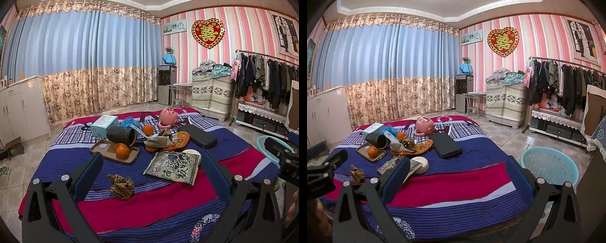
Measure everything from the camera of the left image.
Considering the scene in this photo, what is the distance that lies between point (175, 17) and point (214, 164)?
367.5 cm

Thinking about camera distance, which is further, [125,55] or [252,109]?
[125,55]

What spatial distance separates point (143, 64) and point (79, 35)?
5.554 feet

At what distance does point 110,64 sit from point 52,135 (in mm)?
1782

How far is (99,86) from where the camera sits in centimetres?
224.1

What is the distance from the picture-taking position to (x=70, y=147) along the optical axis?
33.8 centimetres

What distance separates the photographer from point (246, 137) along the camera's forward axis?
4.374ft

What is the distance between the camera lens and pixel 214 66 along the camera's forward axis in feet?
5.880

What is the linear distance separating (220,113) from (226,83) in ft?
1.818

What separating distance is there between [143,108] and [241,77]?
2.086 meters

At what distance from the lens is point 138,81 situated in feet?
9.244

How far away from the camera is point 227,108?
1828mm

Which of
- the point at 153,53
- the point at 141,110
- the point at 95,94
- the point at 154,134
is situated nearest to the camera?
the point at 154,134

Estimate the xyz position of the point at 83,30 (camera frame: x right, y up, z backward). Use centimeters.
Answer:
(-133.1, 178.7, -158.1)

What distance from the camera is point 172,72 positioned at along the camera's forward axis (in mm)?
2769

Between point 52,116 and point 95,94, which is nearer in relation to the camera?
point 52,116

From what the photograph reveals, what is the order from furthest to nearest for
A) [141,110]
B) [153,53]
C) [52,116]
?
[153,53], [141,110], [52,116]

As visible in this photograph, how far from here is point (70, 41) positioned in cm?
151.1

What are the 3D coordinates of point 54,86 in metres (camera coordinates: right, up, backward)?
(-1.749, 0.629, -1.606)

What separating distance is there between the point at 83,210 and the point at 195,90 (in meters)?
2.375

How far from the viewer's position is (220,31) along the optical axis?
5.472 ft

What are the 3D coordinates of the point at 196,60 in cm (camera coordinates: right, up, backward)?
(110.0, 142.2, -237.1)

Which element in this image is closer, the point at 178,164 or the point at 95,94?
the point at 178,164
